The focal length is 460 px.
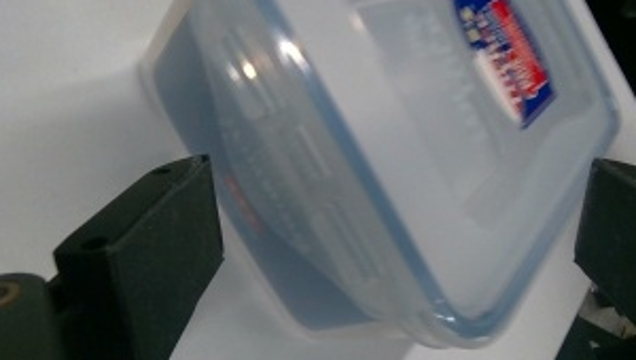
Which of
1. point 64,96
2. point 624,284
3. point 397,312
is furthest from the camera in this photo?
point 64,96

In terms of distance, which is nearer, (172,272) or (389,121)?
(172,272)

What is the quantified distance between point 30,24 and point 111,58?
0.068 feet

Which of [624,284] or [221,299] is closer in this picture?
[624,284]

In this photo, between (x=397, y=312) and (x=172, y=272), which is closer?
(x=172, y=272)

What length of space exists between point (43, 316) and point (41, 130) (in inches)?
3.33

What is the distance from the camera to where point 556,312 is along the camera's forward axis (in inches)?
10.02

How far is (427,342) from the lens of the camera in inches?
4.21

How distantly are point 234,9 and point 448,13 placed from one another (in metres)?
0.072

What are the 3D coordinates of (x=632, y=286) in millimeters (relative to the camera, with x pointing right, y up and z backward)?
(62, -21, -83)

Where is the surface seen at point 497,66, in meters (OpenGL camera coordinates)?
(0.059, 0.037, -0.147)

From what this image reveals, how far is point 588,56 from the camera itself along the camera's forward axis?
0.221 m

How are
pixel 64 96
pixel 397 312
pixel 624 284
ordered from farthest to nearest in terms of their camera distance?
1. pixel 64 96
2. pixel 397 312
3. pixel 624 284

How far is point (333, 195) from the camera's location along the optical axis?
10.2 cm

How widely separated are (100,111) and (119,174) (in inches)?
0.77

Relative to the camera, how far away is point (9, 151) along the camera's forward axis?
4.88 inches

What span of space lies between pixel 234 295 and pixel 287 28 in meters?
0.084

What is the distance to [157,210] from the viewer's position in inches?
3.15

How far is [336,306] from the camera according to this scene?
0.137m

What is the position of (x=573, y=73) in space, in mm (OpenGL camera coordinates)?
(115, 48, -197)

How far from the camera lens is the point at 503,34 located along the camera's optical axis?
15.8 cm

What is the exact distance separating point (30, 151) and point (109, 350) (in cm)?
7.6

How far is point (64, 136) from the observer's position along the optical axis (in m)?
0.132
